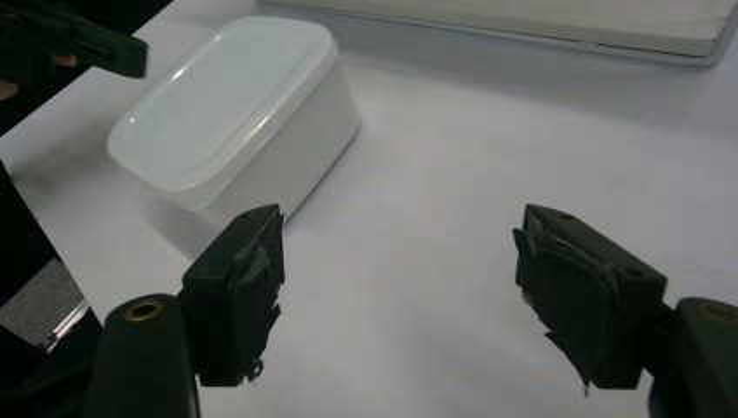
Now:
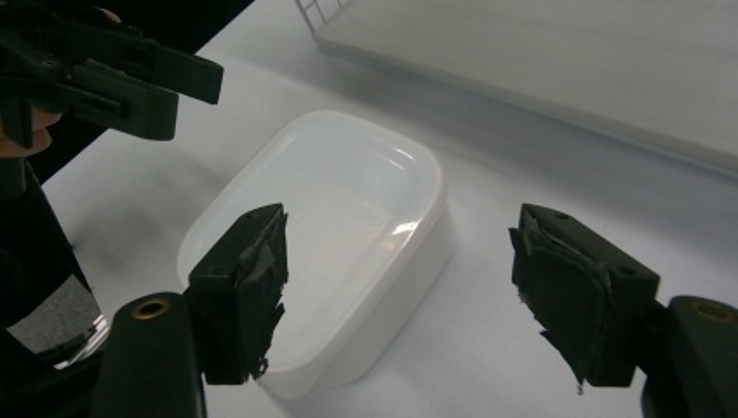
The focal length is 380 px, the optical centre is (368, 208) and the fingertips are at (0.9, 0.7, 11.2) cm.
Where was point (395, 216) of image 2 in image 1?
[289, 73]
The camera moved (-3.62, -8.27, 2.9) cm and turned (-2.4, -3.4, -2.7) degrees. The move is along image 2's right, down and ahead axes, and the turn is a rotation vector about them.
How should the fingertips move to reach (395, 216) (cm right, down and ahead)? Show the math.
Match in image 1: (289, 73)
Lens distortion: small
Corrected for the turn = (289, 73) rotated by (2.4, 3.4, 2.7) degrees = (318, 53)
Parallax in y = 53 − 216 = -163 px
Pixels from centre = 53 − 208 = -155 px
Depth = (focal length × move down − pixels from centre × move ahead) ÷ parallax = (380 × (-8.27) − (-155) × 2.9) ÷ (-163) = (-3142.6 − (-449.5)) ÷ (-163) = -2693.1 ÷ (-163) = 16.5 cm
Right of the camera = (x − centre x) × depth ÷ focal length = (395 − 368) × 16.5 ÷ 380 = 1.2 cm
Down from the camera = (y − centre y) × depth ÷ focal length = (216 − 208) × 16.5 ÷ 380 = 0.3 cm
From the fingertips = (right, down, depth) − fingertips = (1.2, 0.3, 16.5) − (0.9, 0.7, 11.2) = (0.3, -0.4, 5.3) cm
Between the fingers? no
